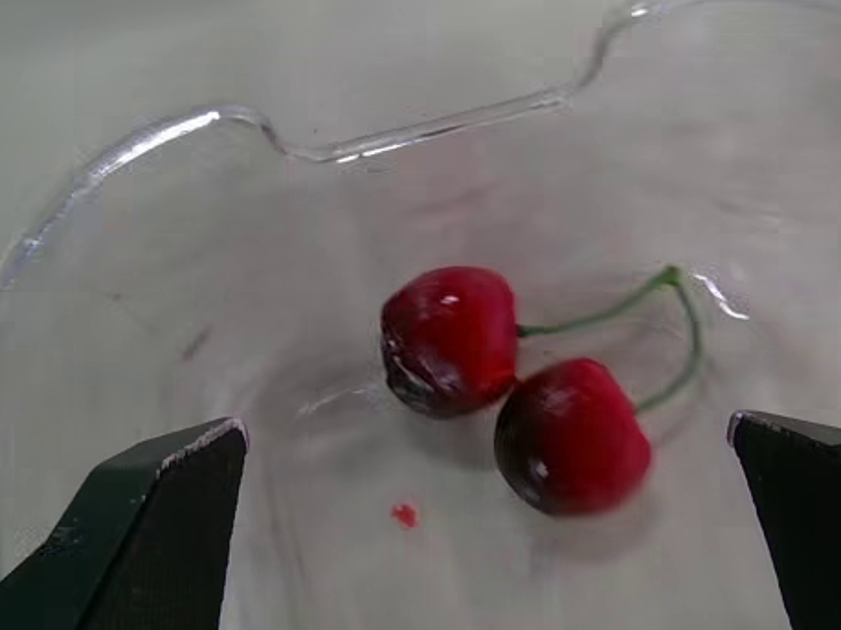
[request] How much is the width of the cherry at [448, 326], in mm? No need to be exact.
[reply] 28
